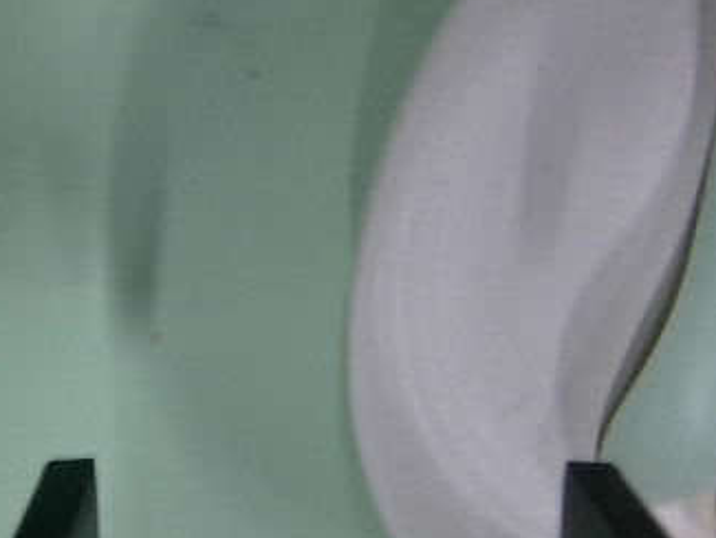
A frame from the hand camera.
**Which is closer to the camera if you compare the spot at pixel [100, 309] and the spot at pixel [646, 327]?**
The spot at pixel [100, 309]

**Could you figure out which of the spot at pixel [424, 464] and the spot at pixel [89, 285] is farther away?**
The spot at pixel [424, 464]

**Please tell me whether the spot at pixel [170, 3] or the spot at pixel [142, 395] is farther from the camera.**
The spot at pixel [142, 395]

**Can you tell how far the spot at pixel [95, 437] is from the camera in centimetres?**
~19.4 cm

